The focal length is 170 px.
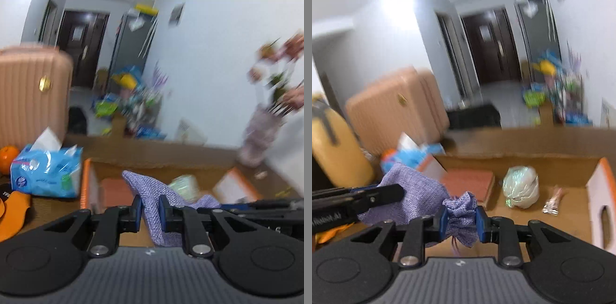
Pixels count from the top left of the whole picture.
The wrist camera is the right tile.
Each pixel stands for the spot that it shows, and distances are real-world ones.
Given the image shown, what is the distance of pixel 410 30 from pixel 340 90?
2.222 m

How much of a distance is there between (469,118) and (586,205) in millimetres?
942

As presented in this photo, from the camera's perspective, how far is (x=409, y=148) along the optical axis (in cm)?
38.9

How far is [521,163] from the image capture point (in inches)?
11.09

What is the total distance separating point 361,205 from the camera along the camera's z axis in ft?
0.368

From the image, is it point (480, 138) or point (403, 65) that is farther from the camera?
point (403, 65)

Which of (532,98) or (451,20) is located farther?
(451,20)

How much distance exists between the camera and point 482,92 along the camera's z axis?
13.046 feet

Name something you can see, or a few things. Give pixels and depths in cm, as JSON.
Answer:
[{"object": "orange-edged cardboard box", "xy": [606, 199], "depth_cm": 17.2}]

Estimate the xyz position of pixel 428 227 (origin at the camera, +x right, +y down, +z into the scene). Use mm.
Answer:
(-21, 43, 91)

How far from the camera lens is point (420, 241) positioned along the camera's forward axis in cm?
6.8

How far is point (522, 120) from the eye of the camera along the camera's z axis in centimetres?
224.7

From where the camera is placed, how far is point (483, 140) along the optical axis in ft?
1.606

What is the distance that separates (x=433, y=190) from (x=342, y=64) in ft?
13.203

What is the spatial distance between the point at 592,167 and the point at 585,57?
160.2cm

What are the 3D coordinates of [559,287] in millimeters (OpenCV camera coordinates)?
(29, 39, 33)

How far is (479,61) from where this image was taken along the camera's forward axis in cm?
405.9
